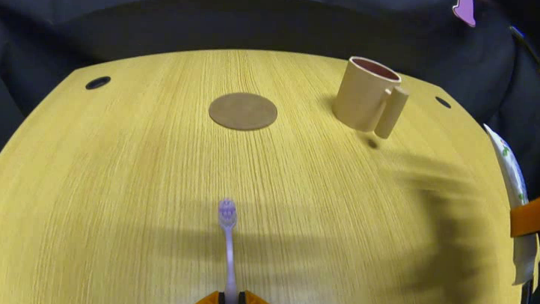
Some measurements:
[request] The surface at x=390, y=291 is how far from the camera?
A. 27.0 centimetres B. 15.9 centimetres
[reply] B
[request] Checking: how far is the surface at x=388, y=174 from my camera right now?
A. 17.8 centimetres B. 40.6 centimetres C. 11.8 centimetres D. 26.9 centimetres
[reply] D
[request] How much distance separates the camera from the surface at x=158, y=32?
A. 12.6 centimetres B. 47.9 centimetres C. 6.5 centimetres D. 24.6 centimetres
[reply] B
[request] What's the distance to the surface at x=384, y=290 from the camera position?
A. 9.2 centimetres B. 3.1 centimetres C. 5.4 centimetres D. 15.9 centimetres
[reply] D
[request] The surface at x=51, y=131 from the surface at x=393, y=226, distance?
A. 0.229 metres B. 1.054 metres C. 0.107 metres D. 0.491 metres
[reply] D
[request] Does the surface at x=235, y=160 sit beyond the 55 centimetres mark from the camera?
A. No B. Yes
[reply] A
